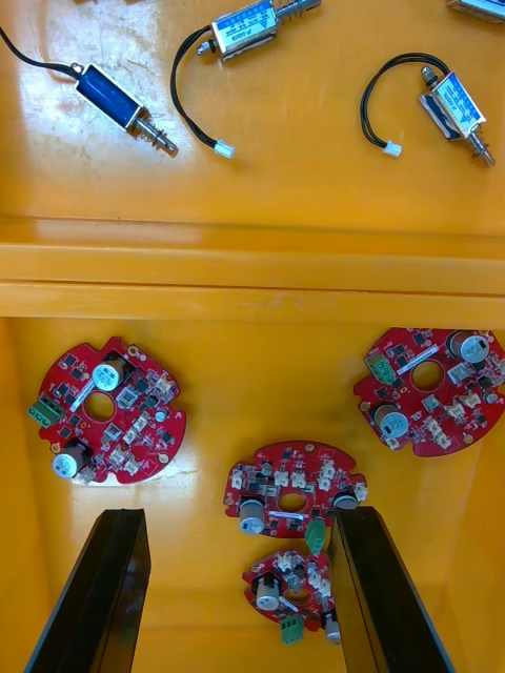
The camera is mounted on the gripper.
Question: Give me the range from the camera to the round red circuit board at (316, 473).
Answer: 26.4 centimeters

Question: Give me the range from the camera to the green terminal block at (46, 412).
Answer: 24.1 centimeters

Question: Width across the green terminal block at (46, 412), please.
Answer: 1.7 centimeters

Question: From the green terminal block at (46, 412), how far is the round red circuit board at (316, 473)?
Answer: 16.9 centimeters

